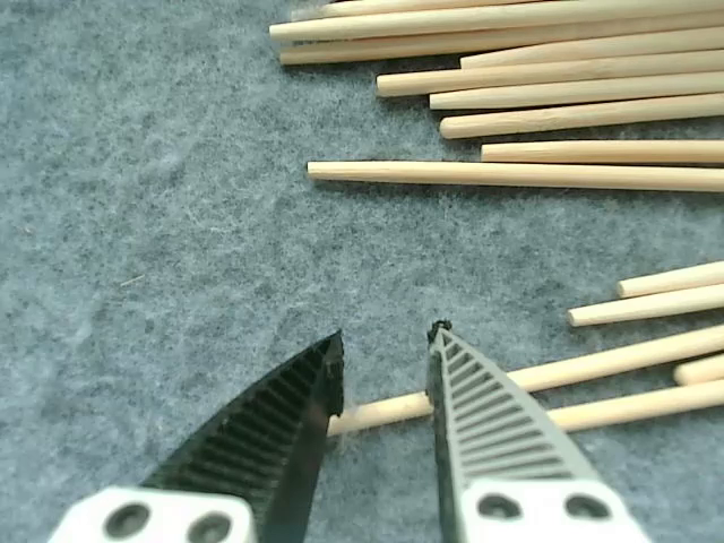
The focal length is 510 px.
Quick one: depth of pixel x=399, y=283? 135 millimeters.
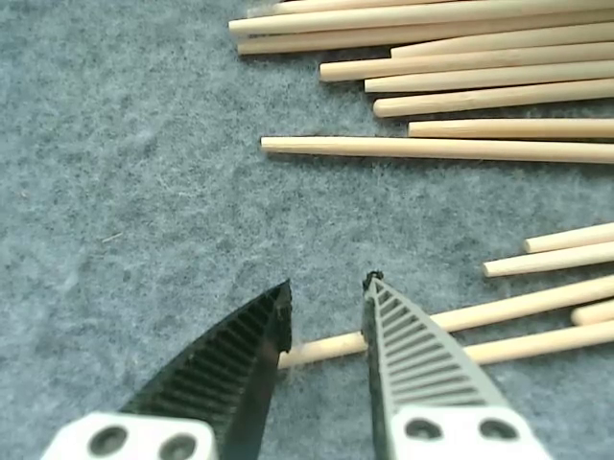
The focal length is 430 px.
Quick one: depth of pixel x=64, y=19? 148 millimeters.
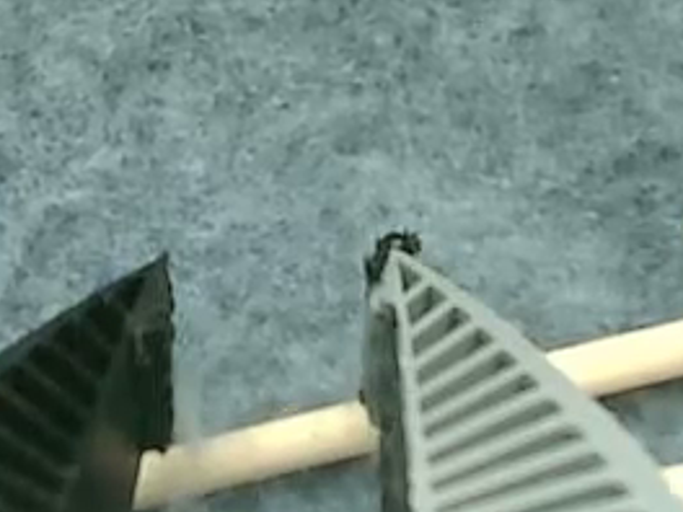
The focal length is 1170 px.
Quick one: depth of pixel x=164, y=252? 134 millimeters.
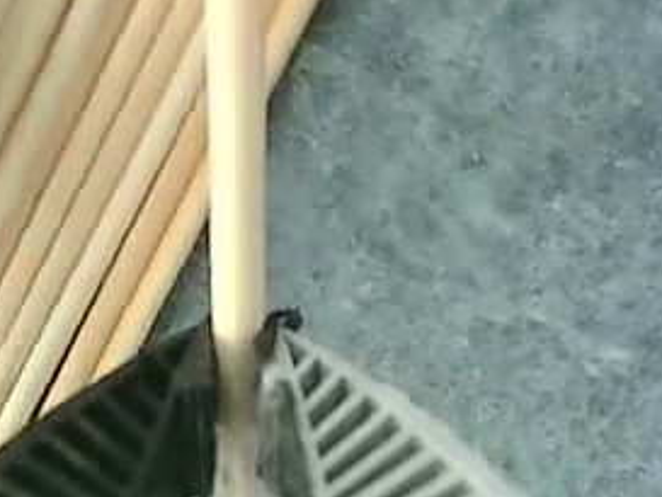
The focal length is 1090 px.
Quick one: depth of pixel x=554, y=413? 193 millimeters.
